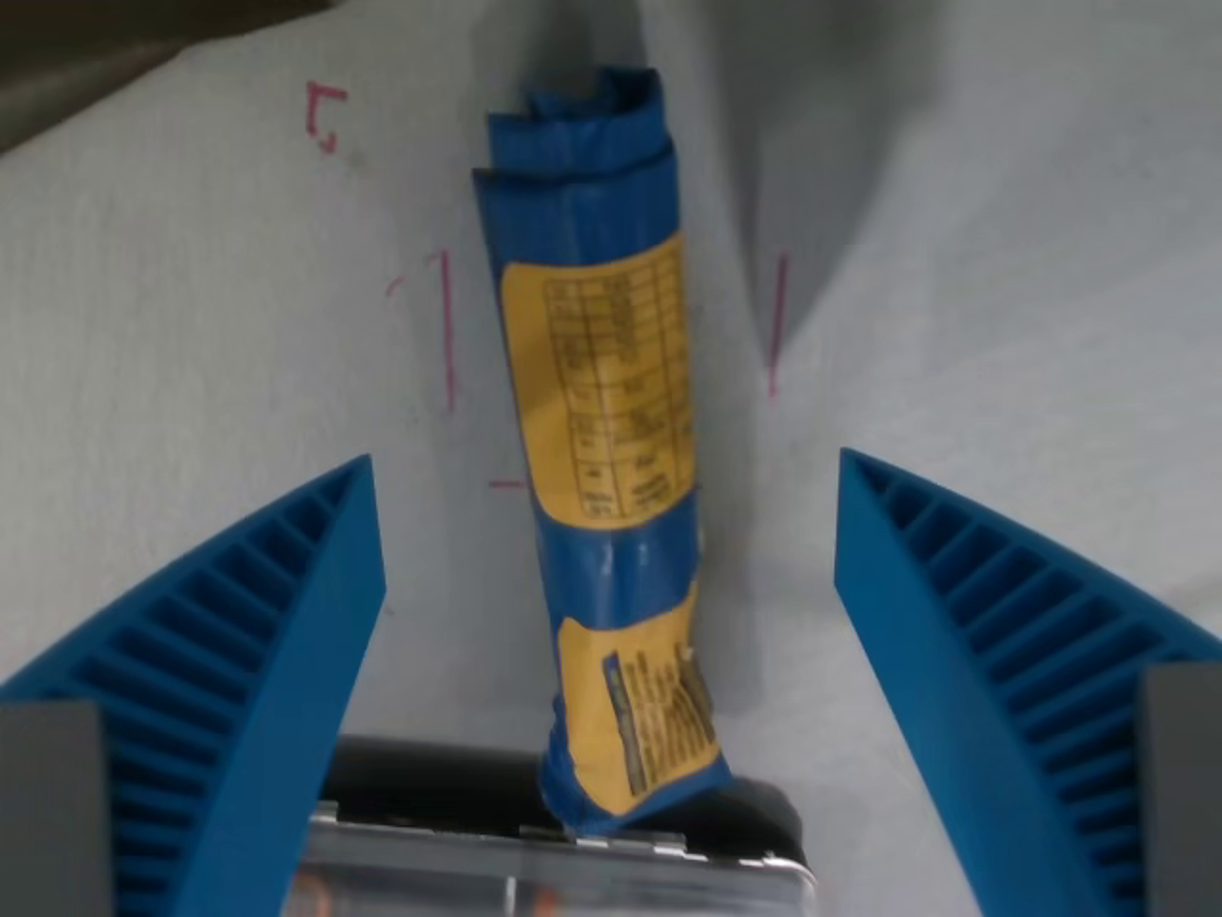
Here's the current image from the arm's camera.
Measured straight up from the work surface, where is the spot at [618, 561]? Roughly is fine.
about 3 centimeters
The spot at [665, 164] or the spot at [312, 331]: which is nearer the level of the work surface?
the spot at [312, 331]
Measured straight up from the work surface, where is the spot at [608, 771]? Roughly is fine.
about 3 centimeters
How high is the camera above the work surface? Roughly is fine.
about 22 centimeters
